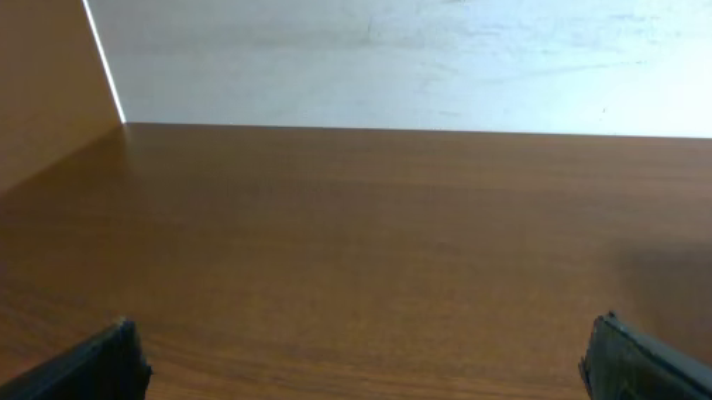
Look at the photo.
- Is it more than 60cm from the camera to point (664,316)? Return a boolean.
= False
- Is it more than 80cm from the camera to point (299,90)? Return a boolean.
= False
- Is it more than 20cm from the camera to point (659,331)? Return a boolean.
= True
- Is it more than 63cm from the camera to point (650,231)? Return a boolean.
= False
